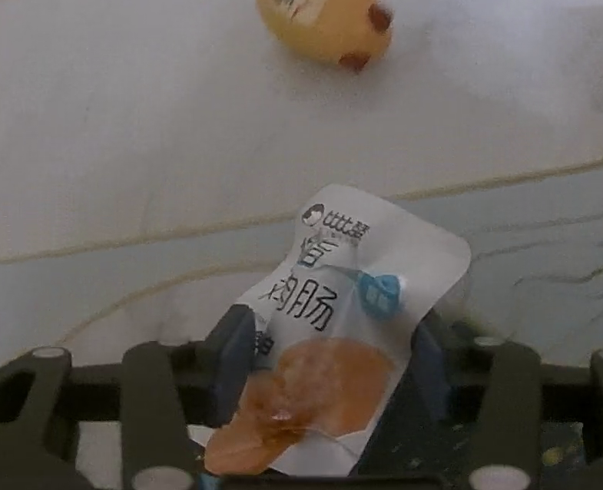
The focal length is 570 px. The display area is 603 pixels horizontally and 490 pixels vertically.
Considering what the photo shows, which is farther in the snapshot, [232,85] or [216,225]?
[232,85]

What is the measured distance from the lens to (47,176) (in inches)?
10.90

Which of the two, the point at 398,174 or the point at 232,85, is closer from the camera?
the point at 398,174

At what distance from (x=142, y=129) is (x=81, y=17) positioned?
0.503 ft

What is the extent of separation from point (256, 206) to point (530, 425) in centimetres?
17.4

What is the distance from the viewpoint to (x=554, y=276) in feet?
0.603

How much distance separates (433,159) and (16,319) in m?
0.192

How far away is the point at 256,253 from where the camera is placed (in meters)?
0.220

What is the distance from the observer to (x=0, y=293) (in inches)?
9.53

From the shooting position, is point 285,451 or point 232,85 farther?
point 232,85

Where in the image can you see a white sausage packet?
(339, 336)

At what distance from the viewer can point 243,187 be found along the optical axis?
24.0 cm

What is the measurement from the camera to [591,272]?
0.591ft

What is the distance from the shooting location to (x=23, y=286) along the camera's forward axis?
24.1cm

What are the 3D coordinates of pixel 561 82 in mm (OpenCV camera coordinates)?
(115, -71, 228)

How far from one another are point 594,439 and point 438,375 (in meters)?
0.033

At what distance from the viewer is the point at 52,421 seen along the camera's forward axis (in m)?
0.070

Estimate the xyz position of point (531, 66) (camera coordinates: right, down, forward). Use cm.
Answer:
(10.4, -8.0, 23.7)
